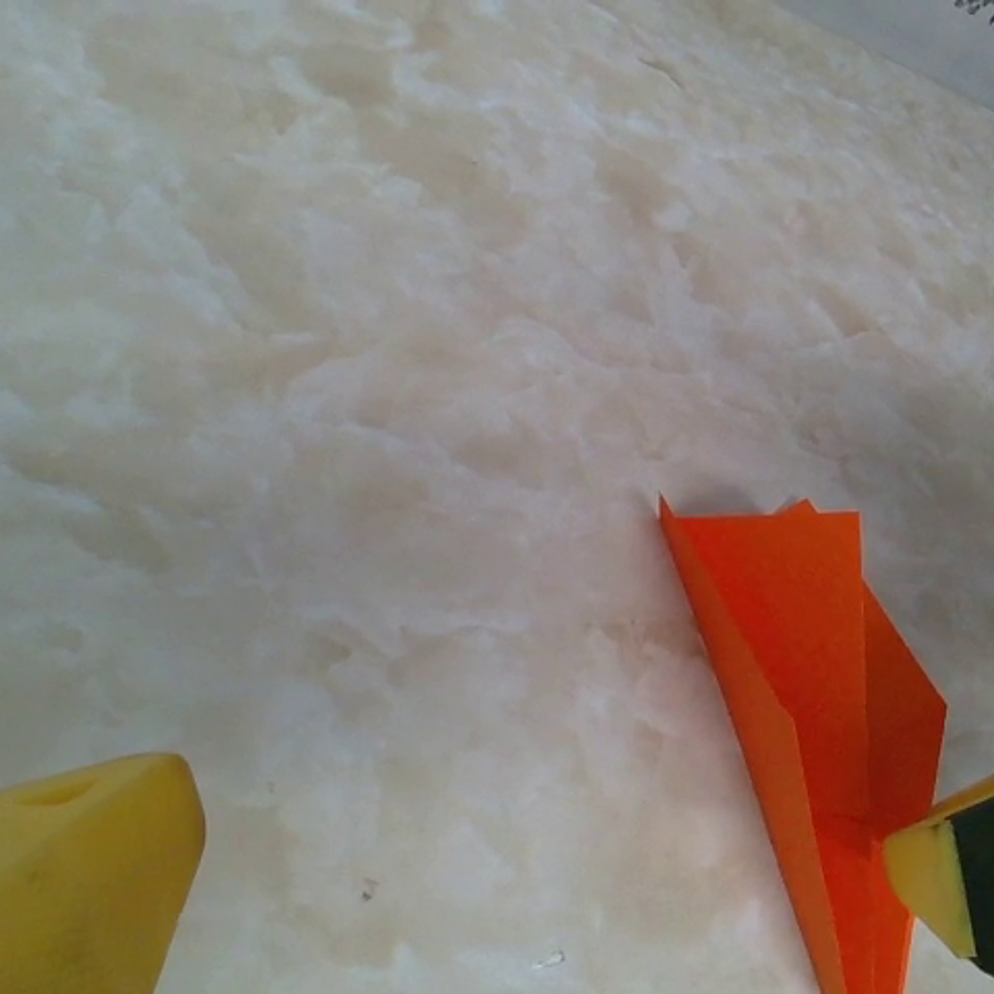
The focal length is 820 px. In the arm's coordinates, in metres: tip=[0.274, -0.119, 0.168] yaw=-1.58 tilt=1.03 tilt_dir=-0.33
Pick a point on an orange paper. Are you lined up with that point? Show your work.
Orange paper: pixel (835, 709)
Spot straight below the gripper: (334, 878)
Gap right in the image ≈ 0.147 m
Gap up in the image ≈ 0.054 m
Image right, in the arm's axes = (cos(yaw), sin(yaw)) = (cos(-1.58), sin(-1.58)) = (-0.009, -1.000)
Image up, in the arm's axes = (-sin(yaw), cos(yaw)) = (1.000, -0.009)
Move = gap right × image right + gap up × image up = 0.147 × (-0.009, -1.000) + 0.054 × (1.000, -0.009) = (0.053, -0.147) m
New position = tip + move = (0.274, -0.119) + (0.053, -0.147) = (0.327, -0.266) m
Length of the move = √(0.053² + (-0.147)²) = 0.156 m
Lined up (within 0.02 m)? 0.156 ≥ 0.02, so no
